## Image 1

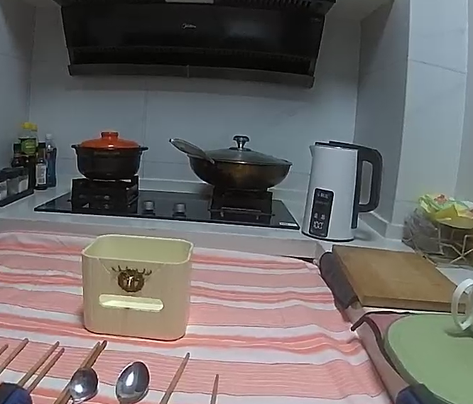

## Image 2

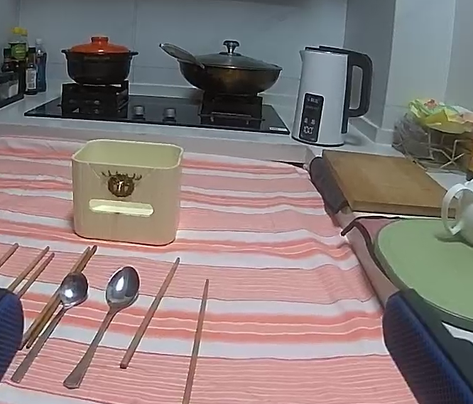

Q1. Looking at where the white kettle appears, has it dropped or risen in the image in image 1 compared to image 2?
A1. dropped

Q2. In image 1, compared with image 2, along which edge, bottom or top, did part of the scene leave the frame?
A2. bottom

